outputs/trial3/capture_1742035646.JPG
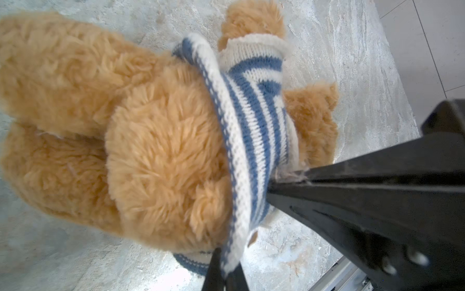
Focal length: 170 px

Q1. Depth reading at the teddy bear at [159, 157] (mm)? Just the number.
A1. 72

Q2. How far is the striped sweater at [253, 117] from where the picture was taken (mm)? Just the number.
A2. 89

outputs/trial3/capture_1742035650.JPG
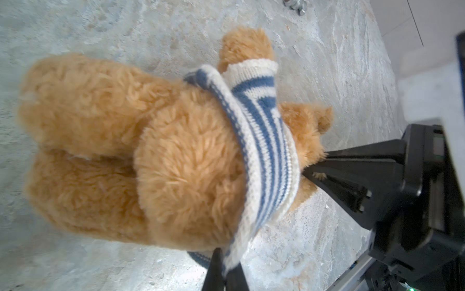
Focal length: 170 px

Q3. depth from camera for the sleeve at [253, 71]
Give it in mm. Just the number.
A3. 117

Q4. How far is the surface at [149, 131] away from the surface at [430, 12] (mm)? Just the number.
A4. 717

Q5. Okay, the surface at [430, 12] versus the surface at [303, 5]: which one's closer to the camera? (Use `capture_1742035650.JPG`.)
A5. surface at [303, 5]

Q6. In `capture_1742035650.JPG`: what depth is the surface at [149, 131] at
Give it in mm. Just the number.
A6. 84

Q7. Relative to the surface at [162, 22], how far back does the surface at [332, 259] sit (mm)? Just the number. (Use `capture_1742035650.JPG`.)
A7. 49

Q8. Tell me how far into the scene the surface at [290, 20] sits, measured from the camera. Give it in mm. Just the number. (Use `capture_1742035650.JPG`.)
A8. 346

